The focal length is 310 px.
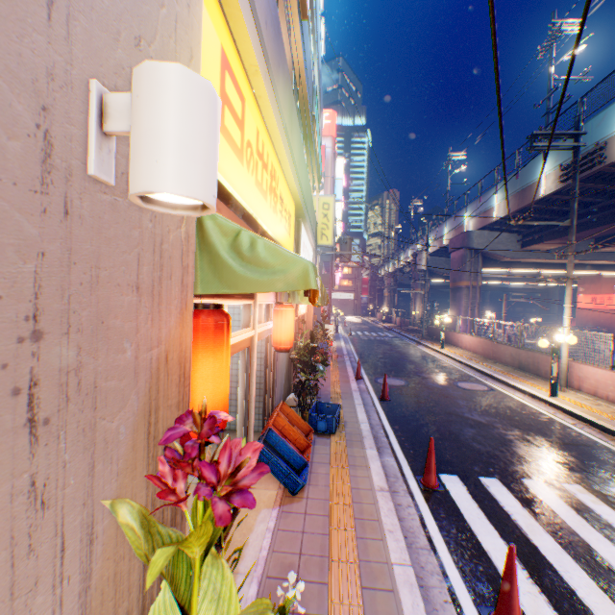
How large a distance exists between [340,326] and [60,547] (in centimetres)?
3957

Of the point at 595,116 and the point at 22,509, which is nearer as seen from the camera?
the point at 22,509

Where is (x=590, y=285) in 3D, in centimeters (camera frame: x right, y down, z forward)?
(3092, -236, 3359)

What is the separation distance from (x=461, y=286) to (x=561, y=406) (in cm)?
1791

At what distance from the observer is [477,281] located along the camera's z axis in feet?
83.4

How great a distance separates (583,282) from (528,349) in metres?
29.4

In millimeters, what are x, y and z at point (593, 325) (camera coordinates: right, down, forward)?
(30680, 1908, 33000)

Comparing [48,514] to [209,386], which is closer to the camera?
[48,514]

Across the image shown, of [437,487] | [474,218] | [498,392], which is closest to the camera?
[437,487]

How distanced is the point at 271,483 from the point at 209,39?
5.50 metres

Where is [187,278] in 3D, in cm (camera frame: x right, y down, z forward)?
(-72, -18, 184)

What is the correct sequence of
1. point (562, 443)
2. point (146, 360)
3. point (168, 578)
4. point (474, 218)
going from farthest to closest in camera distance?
point (474, 218)
point (562, 443)
point (146, 360)
point (168, 578)

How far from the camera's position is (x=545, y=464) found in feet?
20.7

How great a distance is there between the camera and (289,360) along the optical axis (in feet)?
29.5

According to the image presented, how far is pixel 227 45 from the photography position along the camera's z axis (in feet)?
8.69

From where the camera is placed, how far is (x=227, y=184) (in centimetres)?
279

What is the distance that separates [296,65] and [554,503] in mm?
9949

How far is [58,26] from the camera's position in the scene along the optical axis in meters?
0.94

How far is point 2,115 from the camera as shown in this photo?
791 mm

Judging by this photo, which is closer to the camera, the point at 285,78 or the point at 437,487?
the point at 285,78

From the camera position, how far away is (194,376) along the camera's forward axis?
6.70 feet

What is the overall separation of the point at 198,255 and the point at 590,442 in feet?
32.9

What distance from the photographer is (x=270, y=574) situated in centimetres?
331
